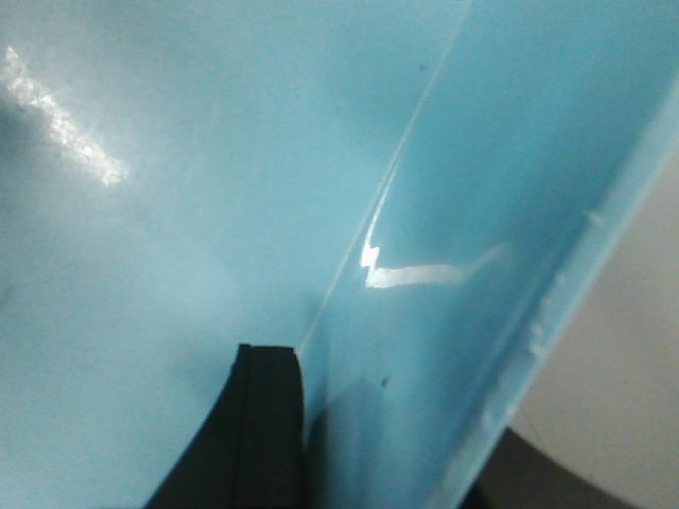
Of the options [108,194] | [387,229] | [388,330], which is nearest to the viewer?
[388,330]

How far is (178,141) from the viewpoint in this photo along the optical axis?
0.481 feet

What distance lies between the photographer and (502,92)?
3.73 inches

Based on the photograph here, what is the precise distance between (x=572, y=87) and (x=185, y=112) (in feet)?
0.335

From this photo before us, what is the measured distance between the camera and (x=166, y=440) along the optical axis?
174mm

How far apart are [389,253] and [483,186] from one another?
0.116 feet

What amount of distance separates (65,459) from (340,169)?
5.04 inches

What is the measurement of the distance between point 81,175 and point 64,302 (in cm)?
4.6

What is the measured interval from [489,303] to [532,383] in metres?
0.240

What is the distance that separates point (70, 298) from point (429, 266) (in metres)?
0.134

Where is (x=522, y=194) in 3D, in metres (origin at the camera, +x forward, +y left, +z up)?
(0.073, -0.025, 0.006)

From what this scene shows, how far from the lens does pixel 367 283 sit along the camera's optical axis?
12.2 cm

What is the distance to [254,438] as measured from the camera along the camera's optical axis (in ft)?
0.256

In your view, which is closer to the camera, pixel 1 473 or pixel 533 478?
pixel 533 478

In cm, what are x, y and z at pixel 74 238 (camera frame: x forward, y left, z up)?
(16.7, 8.3, -0.1)

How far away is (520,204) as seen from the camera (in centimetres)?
7.2

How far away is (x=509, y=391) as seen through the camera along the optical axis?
2.38 inches

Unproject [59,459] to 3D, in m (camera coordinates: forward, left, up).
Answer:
(0.169, 0.089, -0.071)

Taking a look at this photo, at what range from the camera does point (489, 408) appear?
2.45 inches

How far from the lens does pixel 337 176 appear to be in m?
0.163

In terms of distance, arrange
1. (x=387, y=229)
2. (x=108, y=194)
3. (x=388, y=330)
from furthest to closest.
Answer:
(x=108, y=194) > (x=387, y=229) > (x=388, y=330)

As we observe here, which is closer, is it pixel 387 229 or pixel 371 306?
pixel 371 306
